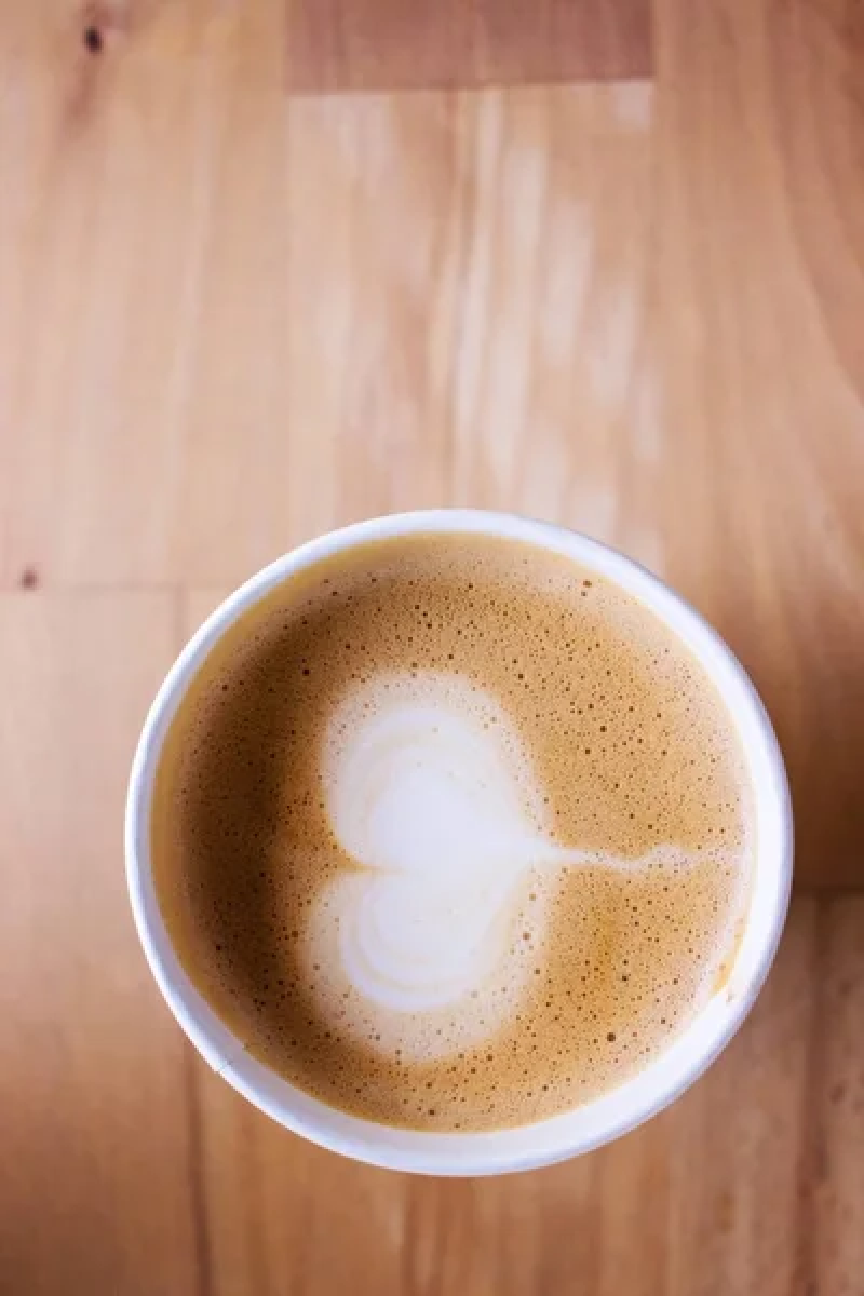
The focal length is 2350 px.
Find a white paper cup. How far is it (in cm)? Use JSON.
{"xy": [592, 1113], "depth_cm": 32.6}
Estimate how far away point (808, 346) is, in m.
0.361
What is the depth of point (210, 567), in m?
0.361
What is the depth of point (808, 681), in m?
0.356
